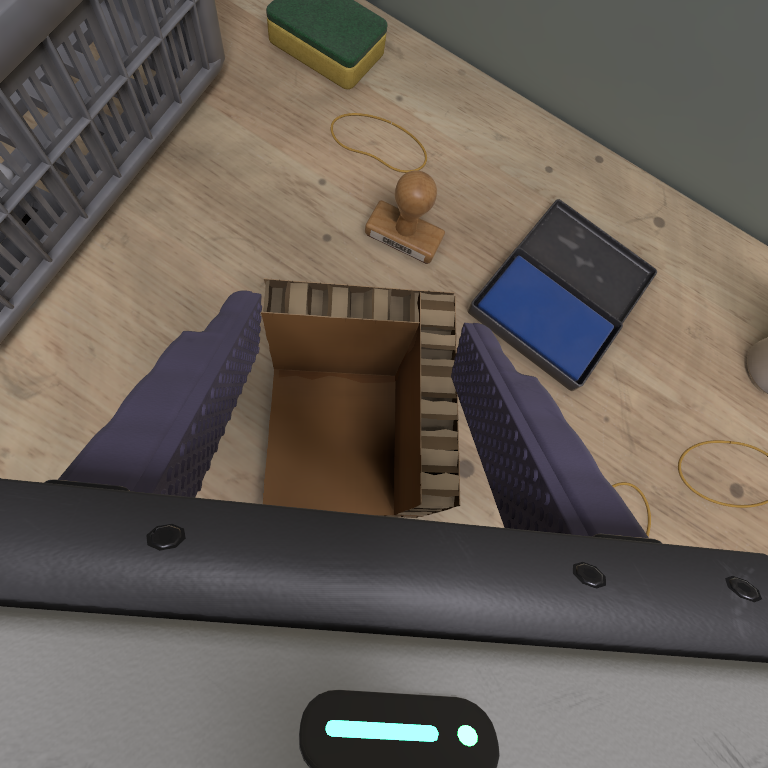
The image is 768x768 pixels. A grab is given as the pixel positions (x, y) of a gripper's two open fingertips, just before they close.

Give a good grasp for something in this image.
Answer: [[370, 182], [456, 227]]

